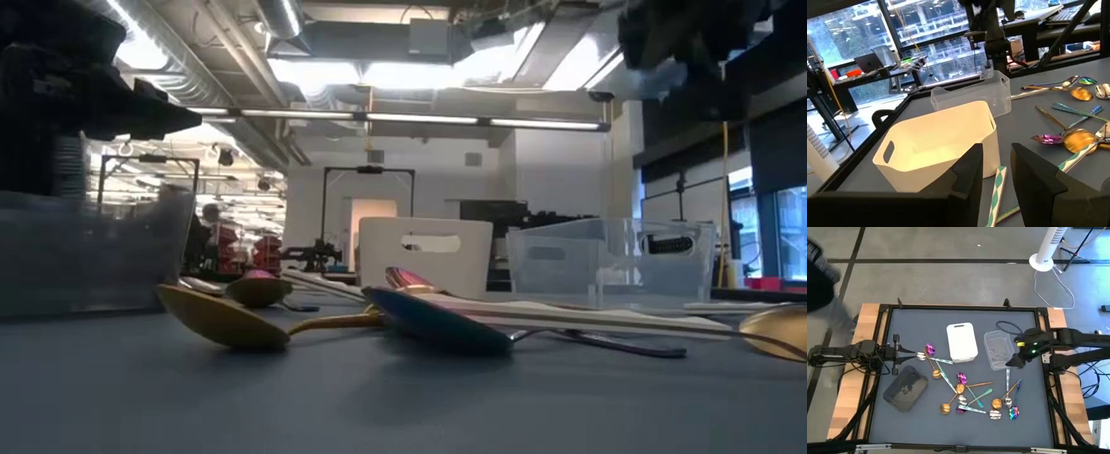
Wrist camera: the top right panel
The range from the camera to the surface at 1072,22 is 24.5 in.
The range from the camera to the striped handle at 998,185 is 11.4 in.
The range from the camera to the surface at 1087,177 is 10.5 in.
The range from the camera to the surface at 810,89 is 82.9 in.
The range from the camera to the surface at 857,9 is 132.0 in.
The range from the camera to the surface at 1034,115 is 17.9 in.
